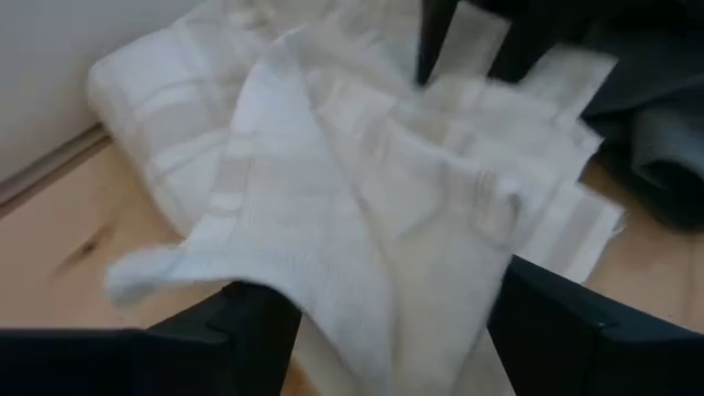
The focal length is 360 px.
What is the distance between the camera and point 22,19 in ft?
0.55

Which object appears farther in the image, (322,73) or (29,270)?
(322,73)

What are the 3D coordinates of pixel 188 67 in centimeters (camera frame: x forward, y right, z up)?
(20.6, -9.7, 7.8)

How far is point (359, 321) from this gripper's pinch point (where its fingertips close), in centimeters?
2.2

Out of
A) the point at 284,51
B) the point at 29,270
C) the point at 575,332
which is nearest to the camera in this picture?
the point at 575,332

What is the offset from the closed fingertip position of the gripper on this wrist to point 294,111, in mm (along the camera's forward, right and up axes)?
(76, -42, 66)

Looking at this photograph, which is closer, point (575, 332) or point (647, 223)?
point (575, 332)

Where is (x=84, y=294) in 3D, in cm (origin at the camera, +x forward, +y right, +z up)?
(15.3, -11.8, -4.0)

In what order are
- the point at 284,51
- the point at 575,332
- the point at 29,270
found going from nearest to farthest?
the point at 575,332, the point at 29,270, the point at 284,51

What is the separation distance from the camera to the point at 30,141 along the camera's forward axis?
0.19 metres

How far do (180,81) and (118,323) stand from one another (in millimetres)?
129

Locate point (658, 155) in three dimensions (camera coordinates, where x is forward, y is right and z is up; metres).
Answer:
(0.172, 0.148, 0.022)

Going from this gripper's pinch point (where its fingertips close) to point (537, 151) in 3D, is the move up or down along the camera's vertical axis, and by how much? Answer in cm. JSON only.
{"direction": "up", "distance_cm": 4.5}

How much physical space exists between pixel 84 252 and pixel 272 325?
0.14 metres

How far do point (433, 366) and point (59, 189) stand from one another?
20.8cm

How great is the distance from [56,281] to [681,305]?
0.931ft

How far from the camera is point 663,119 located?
18.4 cm

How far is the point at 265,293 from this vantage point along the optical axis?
75 millimetres

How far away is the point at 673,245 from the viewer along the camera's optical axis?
0.603 feet

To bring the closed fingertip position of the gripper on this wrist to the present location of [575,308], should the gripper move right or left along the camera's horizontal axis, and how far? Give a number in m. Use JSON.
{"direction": "right", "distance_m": 0.032}

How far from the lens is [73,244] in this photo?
0.17 m

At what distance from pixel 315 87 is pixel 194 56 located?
76 mm

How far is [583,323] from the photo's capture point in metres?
0.06

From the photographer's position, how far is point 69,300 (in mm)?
151

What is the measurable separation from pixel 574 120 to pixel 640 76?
41mm

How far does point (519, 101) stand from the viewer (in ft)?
0.63
